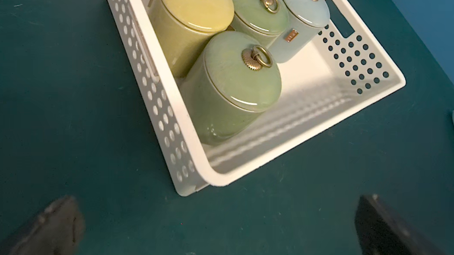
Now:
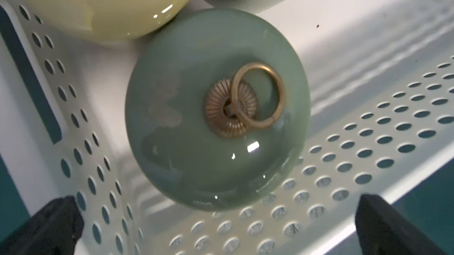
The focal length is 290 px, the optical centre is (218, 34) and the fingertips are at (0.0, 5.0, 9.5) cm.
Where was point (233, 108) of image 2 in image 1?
[254, 57]
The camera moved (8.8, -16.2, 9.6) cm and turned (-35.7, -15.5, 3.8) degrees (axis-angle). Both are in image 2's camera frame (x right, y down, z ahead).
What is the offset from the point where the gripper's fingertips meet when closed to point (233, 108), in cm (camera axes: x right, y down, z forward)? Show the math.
In image 1: (254, 57)
Lens distortion: small
Without the rotation = (254, 57) rotated by (35.7, 15.5, -3.8) degrees = (351, -156)
Shift in y = -156 − 108 = -264 px
Pixels from centre = -156 − 34 = -190 px
Depth = (focal length × move down − pixels from centre × move ahead) ÷ shift = (290 × (-16.2) − (-190) × 9.6) ÷ (-264) = (-4698 − (-1824)) ÷ (-264) = -2874 ÷ (-264) = 10.9 cm
Right of the camera ≈ 0.5 cm
Down from the camera ≈ 2.6 cm
From the fingertips = (right, down, depth) − fingertips = (0.5, 2.6, 10.9) − (0.0, 5.0, 9.5) = (0.5, -2.4, 1.4) cm
Would the fingertips close on that exact spot? no
